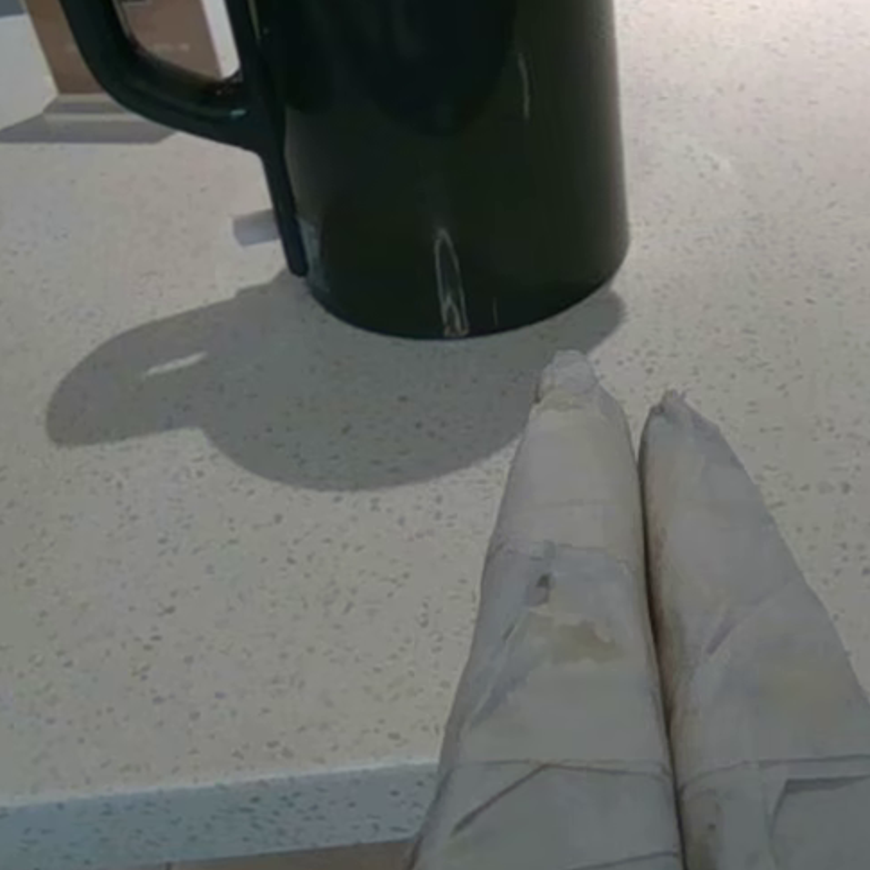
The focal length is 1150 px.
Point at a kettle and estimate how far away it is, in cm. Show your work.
Pixel: (440, 83)
Opposite edges: (119, 104), (619, 104)
Apparent size = 619 - 119 = 500 px
Actual size ≈ 18.1 cm
Distance from the camera = focal length * actual size / apparent size = 1150 * 18.1 / 500 = 41.6 cm
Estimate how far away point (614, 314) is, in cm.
44.8
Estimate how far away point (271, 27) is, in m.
0.387
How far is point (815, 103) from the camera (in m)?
0.554
